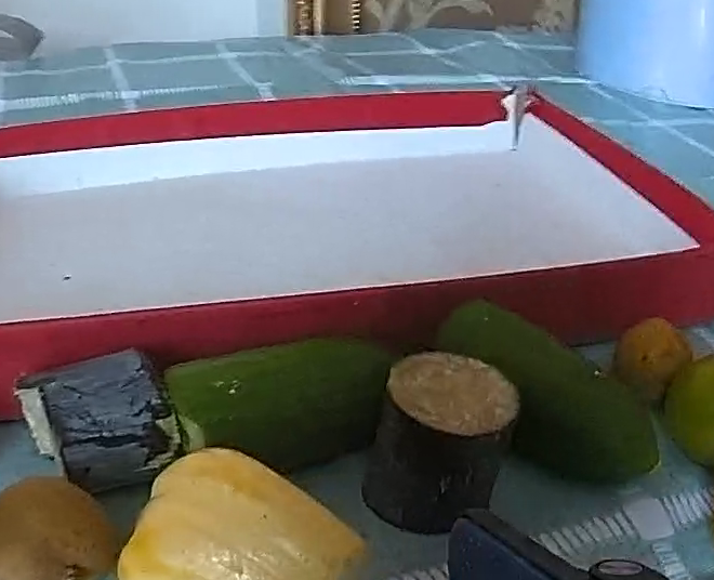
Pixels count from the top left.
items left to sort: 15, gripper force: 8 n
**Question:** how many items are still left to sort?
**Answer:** 15 items

**Question:** Find the distance between the shallow red box near <285, 313> and the camera. Roughly is fine.
**Answer:** Roughly 22 cm.

**Question:** Find the distance between the kiwi near <48, 538> and the camera. Roughly is fine.
**Answer:** Roughly 16 cm.

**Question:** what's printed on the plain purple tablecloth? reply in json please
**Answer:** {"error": "the tablecloth isn't plain purple", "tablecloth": "blue-green with white lines"}

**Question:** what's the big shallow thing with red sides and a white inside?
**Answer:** it's a shallow open box or tray.

**Question:** depth of the small orange fruit near <650, 351>
Roughly is fine.
**Answer:** Roughly 25 cm.

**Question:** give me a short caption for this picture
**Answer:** produce beside a shallow tray on a table

